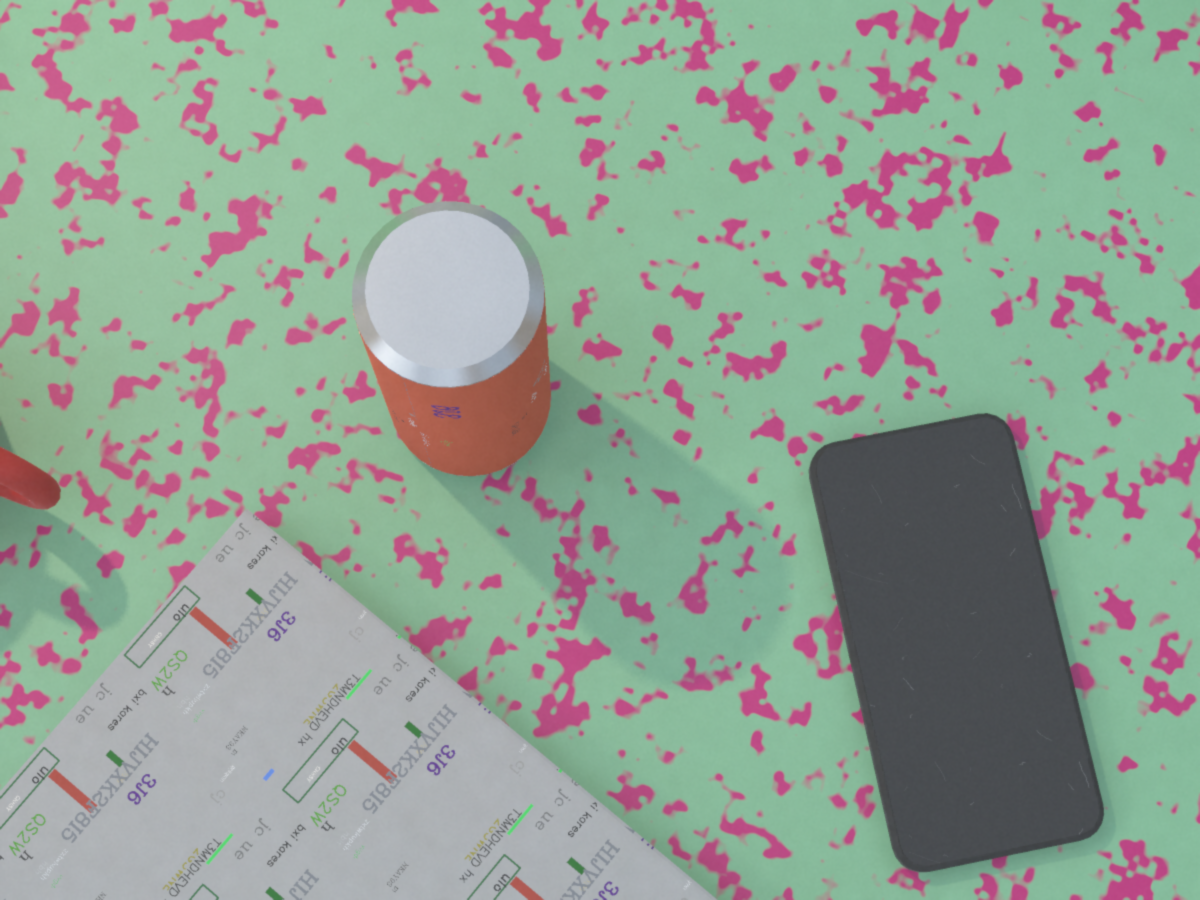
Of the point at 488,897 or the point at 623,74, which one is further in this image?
the point at 623,74

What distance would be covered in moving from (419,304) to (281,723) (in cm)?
16.2

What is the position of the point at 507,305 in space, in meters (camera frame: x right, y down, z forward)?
(-0.025, -0.039, 0.625)

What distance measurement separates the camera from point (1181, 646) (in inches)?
29.20

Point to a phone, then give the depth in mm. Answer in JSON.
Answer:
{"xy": [954, 643], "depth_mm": 733}

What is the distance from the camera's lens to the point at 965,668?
2.400 ft

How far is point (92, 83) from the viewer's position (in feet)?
2.554

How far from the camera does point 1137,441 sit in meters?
0.756

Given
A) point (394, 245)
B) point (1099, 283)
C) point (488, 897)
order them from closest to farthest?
1. point (394, 245)
2. point (488, 897)
3. point (1099, 283)

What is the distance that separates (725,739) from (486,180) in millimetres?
204

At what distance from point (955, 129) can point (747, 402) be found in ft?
0.392

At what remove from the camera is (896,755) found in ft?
2.381

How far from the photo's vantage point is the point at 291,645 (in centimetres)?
72.0

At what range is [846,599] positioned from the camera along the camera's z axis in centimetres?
73.6

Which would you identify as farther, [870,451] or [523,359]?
[870,451]

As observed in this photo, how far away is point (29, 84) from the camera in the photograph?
2.553 ft

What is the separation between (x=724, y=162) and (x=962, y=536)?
0.492 ft

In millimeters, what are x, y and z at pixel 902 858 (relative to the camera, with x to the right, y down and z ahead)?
(95, 129, 720)
